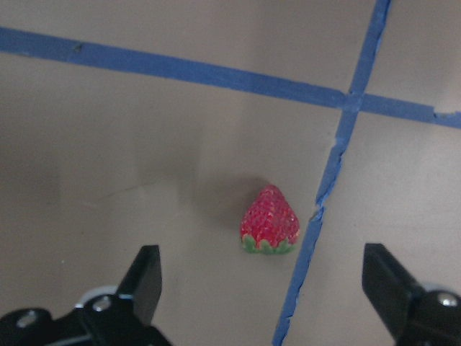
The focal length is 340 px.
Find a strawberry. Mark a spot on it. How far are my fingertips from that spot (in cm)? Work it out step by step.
Where the fingertips would meet: pixel (260, 253), depth ≈ 15.9 cm
Strawberry: pixel (269, 227), depth ≈ 16.7 cm
Forward = object depth − fingertip depth = 16.7 − 15.9 = 0.8 cm
Right of the fingertips ≈ 0.5 cm
Down from the fingertips ≈ -1.1 cm
Total distance = √(forward² + right² + down²) = √(0.8² + 0.5² + (-1.1)²) = 1.4 cm
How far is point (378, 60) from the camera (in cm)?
17.7
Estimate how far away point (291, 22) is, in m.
0.16
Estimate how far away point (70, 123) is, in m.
0.15
